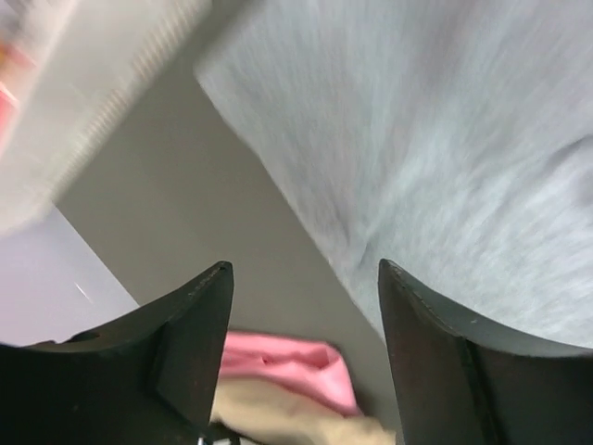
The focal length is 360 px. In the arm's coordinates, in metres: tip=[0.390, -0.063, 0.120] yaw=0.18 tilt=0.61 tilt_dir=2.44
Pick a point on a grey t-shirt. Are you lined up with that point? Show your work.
Grey t-shirt: pixel (421, 129)
Where the gripper would land, going straight down: (366, 198)
Error right in the picture ≈ 0.028 m
Error up in the picture ≈ 0.045 m
Picture right, in the arm's axes = (cos(yaw), sin(yaw)) = (cos(0.18), sin(0.18)) = (0.984, 0.179)
Picture up, in the arm's axes = (-sin(yaw), cos(yaw)) = (-0.179, 0.984)
Move = error right * picture right + error up * picture up = 0.028 * (0.984, 0.179) + 0.045 * (-0.179, 0.984) = (0.019, 0.049) m
Goal = tip + move = (0.390, -0.063) + (0.019, 0.049) = (0.409, -0.014) m
Distance to move = sqrt(0.019^2 + 0.049^2) = 0.053 m
Lined up (within 0.02 m)? 0.053 >= 0.02, so no
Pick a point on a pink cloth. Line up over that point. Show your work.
Pink cloth: pixel (309, 368)
Where the gripper would land, going straight down: (366, 198)
Error right in the picture ≈ -0.035 m
Error up in the picture ≈ -0.150 m
Picture right, in the arm's axes = (cos(yaw), sin(yaw)) = (cos(0.18), sin(0.18)) = (0.984, 0.179)
Picture up, in the arm's axes = (-sin(yaw), cos(yaw)) = (-0.179, 0.984)
Move = error right * picture right + error up * picture up = -0.035 * (0.984, 0.179) + (-0.150) * (-0.179, 0.984) = (-0.008, -0.154) m
Goal = tip + move = (0.390, -0.063) + (-0.008, -0.154) = (0.382, -0.217) m
Distance to move = sqrt((-0.008)^2 + (-0.154)^2) = 0.154 m
Lined up before moving (within 0.02 m)? 0.154 >= 0.02, so no
